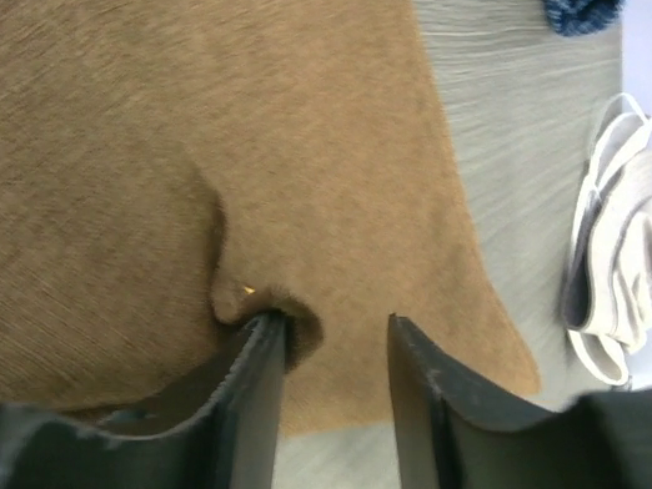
Tell me which of the tiny gold glint at pixel column 247, row 290 and pixel column 515, row 351 is more distant from the lens.
Answer: pixel column 515, row 351
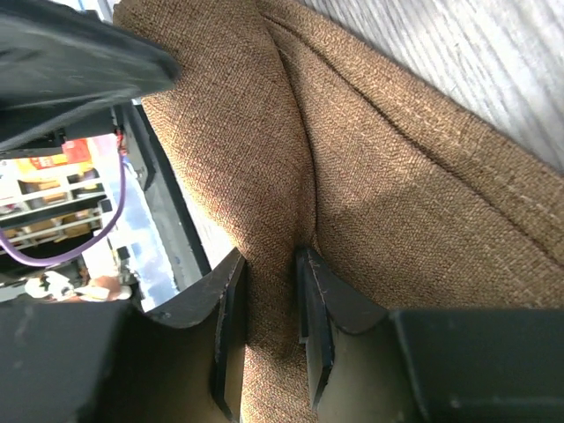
Tell me which of pixel column 189, row 318 and the tan-brown cloth napkin at pixel column 397, row 159 is more distant from the lens.
Answer: the tan-brown cloth napkin at pixel column 397, row 159
